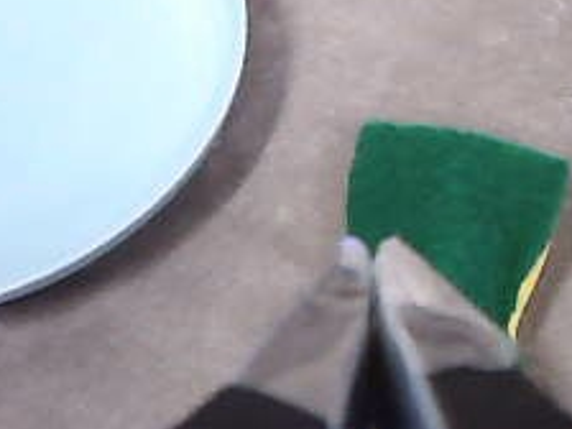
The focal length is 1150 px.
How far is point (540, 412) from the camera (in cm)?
9.3
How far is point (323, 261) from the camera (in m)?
0.375
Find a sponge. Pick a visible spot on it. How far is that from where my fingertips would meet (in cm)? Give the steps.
Where the fingertips would meet: at (374, 279), depth ≈ 13.4 cm
Sponge: at (476, 200), depth ≈ 34.5 cm
Ahead = object depth - fingertip depth = 34.5 - 13.4 = 21.1 cm
Right of the fingertips ≈ 3.0 cm
Down from the fingertips ≈ 1.7 cm
Straight-line distance = sqrt(ahead^2 + right^2 + down^2) = sqrt(21.1^2 + 3.0^2 + 1.7^2) = 21.4 cm
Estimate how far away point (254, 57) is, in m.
0.431
